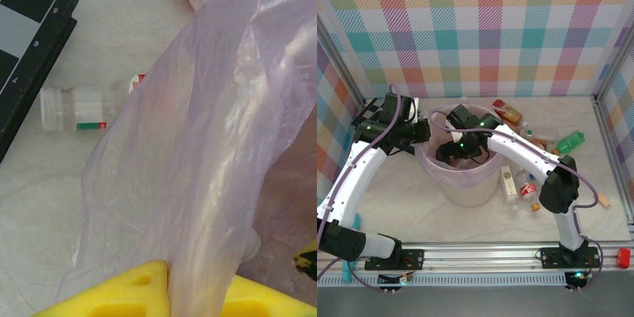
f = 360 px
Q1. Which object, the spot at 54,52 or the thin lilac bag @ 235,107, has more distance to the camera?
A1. spot at 54,52

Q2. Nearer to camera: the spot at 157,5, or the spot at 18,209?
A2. spot at 18,209

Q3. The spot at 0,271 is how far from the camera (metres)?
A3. 0.33

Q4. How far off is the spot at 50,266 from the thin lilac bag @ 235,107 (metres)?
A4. 0.31

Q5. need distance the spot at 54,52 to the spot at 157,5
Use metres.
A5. 0.14

